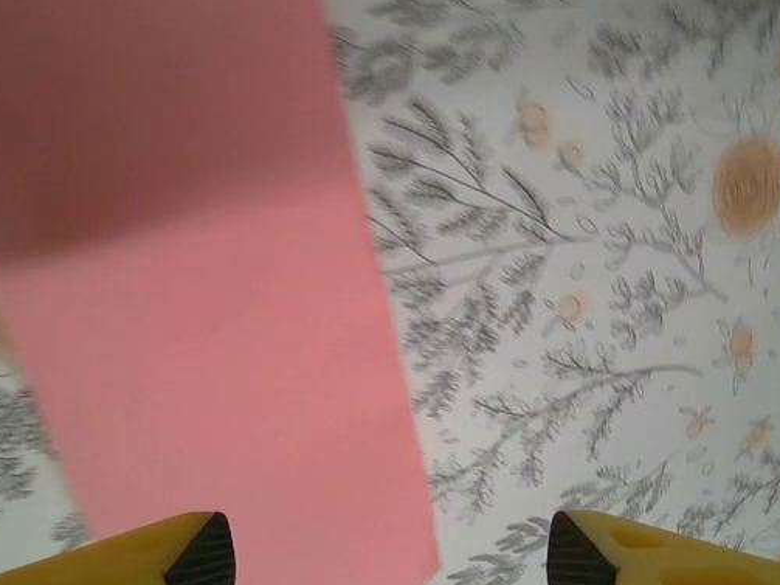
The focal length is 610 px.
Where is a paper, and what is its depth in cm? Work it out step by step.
Location: (127, 107)
Edges: (11, 333), (371, 251)
Apparent size = √((371 − 11)² + (333 − 251)²) = 369 px
Real size ≈ 10.4 cm
Depth = focal length × real size ÷ apparent size = 610 × 10.4 ÷ 369 = 17.2 cm
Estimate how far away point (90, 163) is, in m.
0.160
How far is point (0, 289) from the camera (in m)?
0.158
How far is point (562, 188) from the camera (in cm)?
21.4
